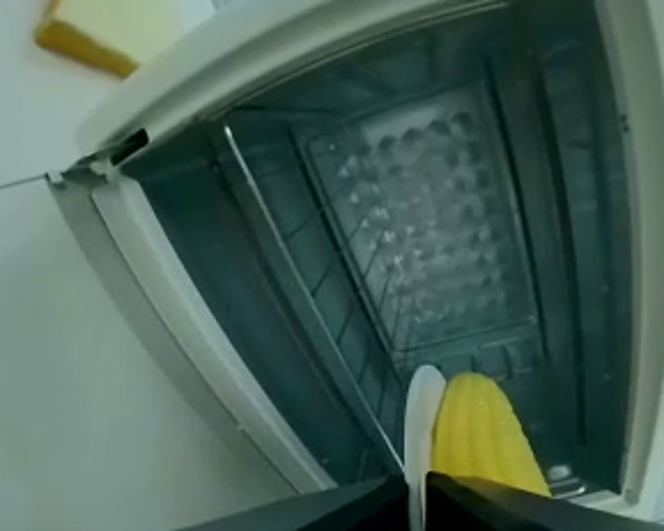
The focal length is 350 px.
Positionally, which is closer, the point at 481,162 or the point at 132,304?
the point at 132,304

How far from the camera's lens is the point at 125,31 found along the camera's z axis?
21.4 centimetres

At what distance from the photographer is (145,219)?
0.172m

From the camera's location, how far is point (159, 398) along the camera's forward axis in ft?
0.583

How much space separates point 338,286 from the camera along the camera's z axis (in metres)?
0.363

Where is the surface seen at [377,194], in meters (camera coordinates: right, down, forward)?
(0.049, -0.079, 0.380)

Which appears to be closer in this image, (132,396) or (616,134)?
(616,134)

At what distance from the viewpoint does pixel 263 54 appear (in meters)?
0.122

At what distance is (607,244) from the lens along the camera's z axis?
14.3 centimetres

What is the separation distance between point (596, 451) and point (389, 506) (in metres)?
0.235

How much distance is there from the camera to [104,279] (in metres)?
0.171

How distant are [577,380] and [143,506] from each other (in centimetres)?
27.9

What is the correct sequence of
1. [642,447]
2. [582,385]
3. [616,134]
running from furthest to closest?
1. [582,385]
2. [642,447]
3. [616,134]

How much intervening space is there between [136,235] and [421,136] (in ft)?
0.915

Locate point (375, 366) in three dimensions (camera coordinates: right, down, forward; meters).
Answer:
(0.049, 0.118, 0.389)

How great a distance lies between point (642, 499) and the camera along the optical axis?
150 mm

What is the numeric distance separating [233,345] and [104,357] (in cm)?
6.9

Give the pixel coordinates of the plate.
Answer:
[417,447]

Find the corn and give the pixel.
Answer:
[479, 435]
